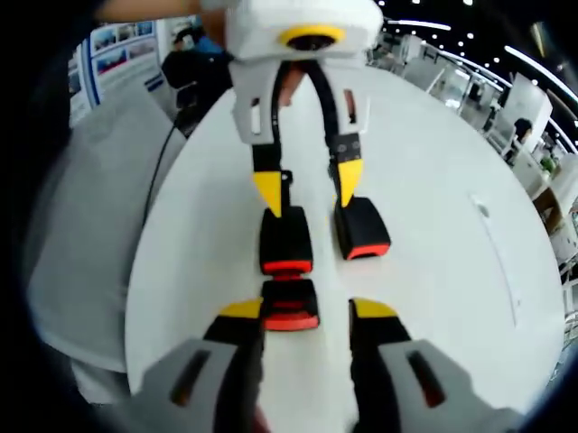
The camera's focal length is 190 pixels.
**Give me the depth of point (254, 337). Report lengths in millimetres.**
69 millimetres

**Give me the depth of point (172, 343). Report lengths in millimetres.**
133 millimetres

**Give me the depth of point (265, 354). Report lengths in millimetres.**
141 millimetres

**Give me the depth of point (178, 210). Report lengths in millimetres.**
231 millimetres

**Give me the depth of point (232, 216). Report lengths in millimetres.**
229 millimetres

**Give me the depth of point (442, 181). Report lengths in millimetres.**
299 millimetres

